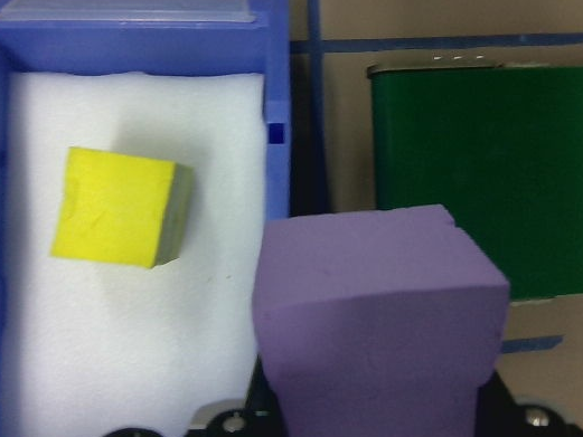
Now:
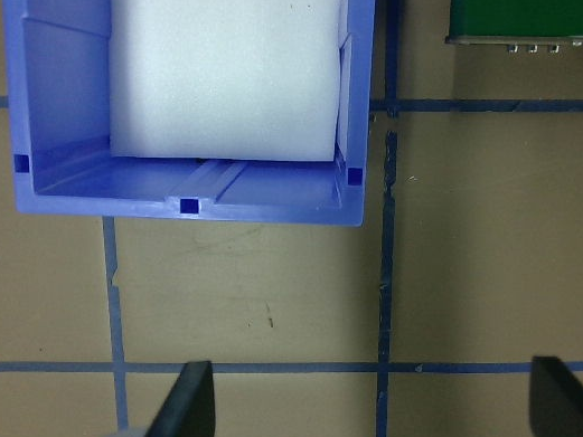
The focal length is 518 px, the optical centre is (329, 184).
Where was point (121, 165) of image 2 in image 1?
out of view
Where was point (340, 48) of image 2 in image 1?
hidden
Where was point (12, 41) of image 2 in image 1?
out of view
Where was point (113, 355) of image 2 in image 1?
out of view
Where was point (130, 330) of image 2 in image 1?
out of view
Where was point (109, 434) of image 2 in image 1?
out of view
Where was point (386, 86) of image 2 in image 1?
hidden
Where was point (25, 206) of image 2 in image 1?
out of view
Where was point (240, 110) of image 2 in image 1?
[153, 400]
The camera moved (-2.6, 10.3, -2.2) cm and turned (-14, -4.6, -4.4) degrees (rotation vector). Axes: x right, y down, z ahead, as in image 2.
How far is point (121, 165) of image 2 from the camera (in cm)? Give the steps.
Same point in image 1: out of view, so can't triangulate
Estimated depth ≈ 38.7 cm
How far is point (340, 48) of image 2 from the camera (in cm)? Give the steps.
Same point in image 1: hidden, so can't triangulate
Estimated depth ≈ 38.0 cm
